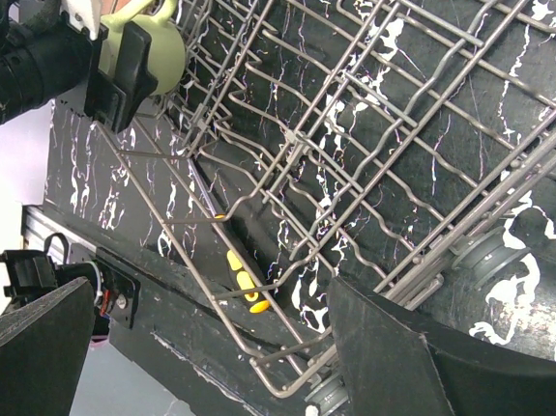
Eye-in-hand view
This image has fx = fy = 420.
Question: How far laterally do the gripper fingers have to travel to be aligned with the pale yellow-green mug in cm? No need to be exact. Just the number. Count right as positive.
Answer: -4

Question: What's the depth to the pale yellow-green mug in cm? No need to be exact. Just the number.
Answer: 44

